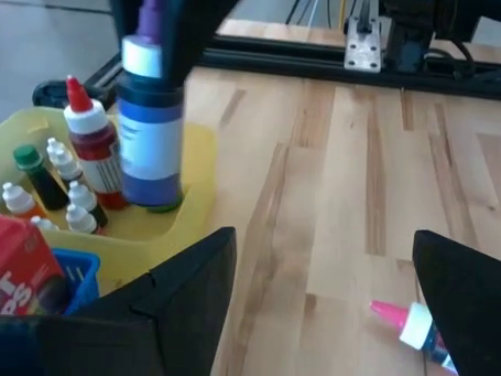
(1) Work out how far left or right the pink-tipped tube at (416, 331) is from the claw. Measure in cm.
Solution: Just about 6.9cm to the right.
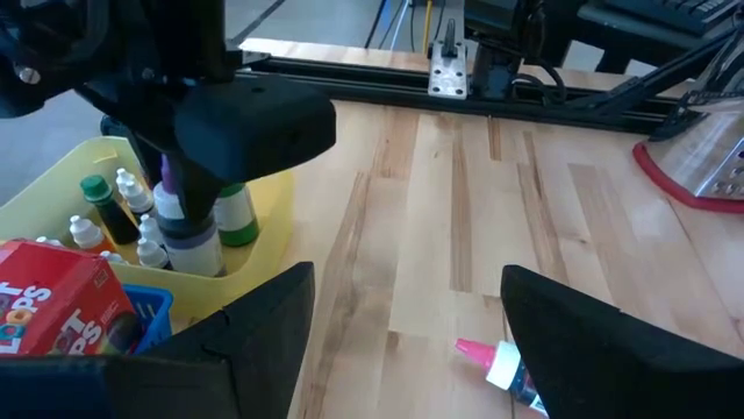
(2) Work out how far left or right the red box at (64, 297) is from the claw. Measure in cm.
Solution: Just about 13.5cm to the left.
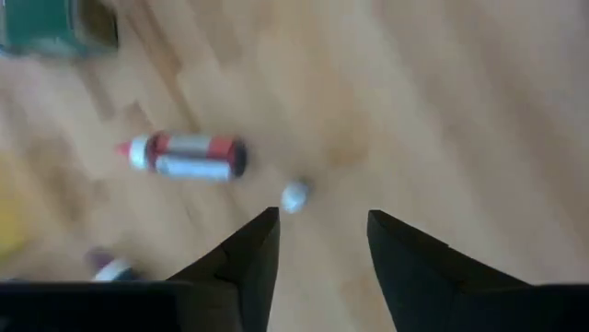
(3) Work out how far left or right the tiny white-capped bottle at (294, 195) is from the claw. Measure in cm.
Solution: Just about 1.2cm to the left.
